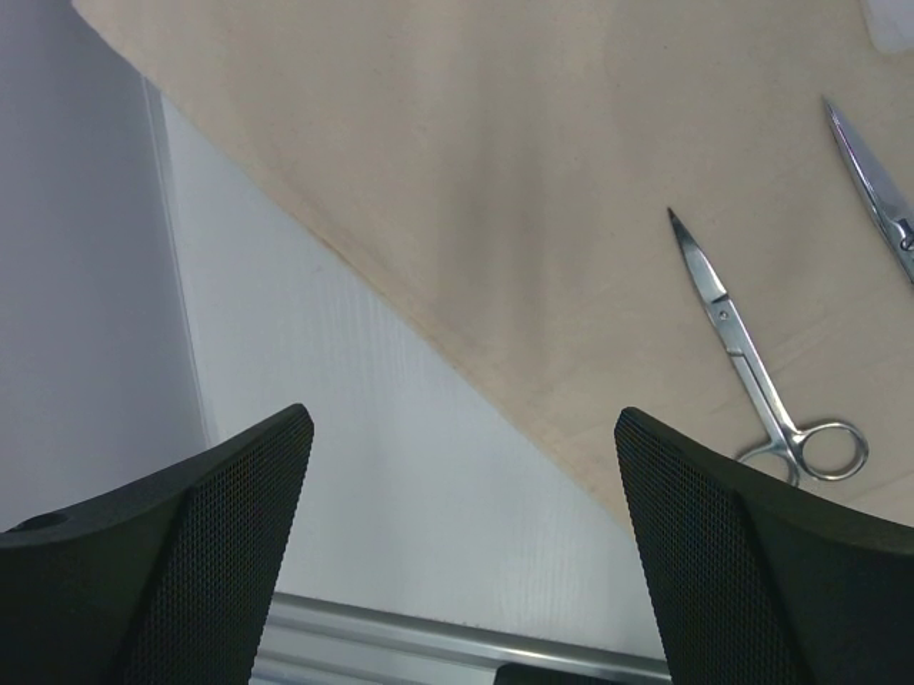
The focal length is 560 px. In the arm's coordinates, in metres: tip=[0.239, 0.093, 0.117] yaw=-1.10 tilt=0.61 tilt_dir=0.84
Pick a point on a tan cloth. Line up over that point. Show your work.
Tan cloth: at (490, 153)
Where the gripper would land: (523, 326)
Gap right in the picture ≈ -0.015 m
Gap up in the picture ≈ 0.072 m
Picture right, in the arm's axes = (cos(yaw), sin(yaw)) = (cos(-1.10), sin(-1.10)) = (0.454, -0.891)
Picture up, in the arm's axes = (-sin(yaw), cos(yaw)) = (0.891, 0.454)
Move = gap right × picture right + gap up × picture up = -0.015 × (0.454, -0.891) + 0.072 × (0.891, 0.454) = (0.057, 0.046) m
Target = tip + move = (0.239, 0.093) + (0.057, 0.046) = (0.296, 0.139) m
Distance to move = √(0.057² + 0.046²) = 0.073 m
Already lined up (within 0.02 m)? 0.073 ≥ 0.02, so no
